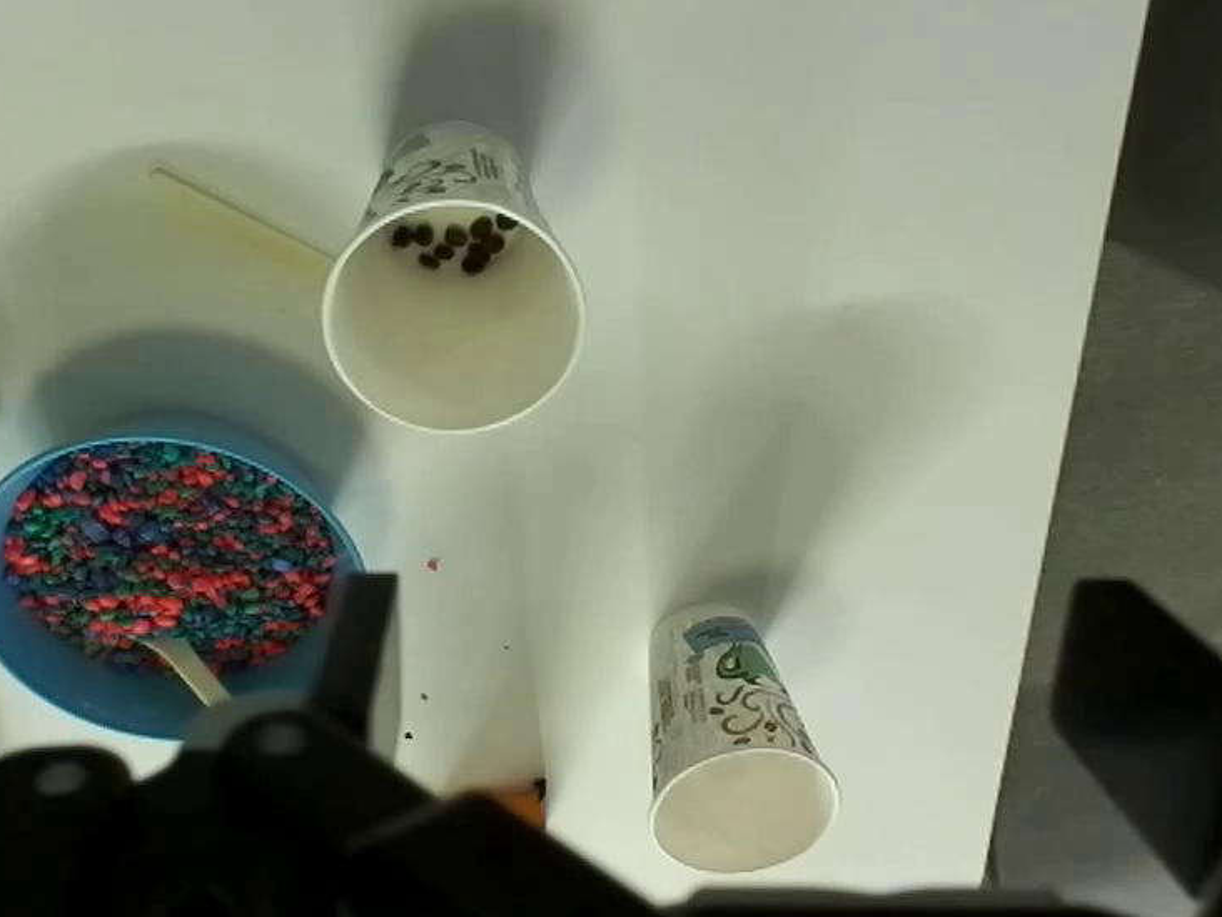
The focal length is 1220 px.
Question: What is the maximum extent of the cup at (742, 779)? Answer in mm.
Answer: I make the cup at (742, 779) about 124 millimetres.

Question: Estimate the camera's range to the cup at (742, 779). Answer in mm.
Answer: It's roughly 555 millimetres from the lens.

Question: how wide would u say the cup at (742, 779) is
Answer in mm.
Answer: roughly 71 millimetres

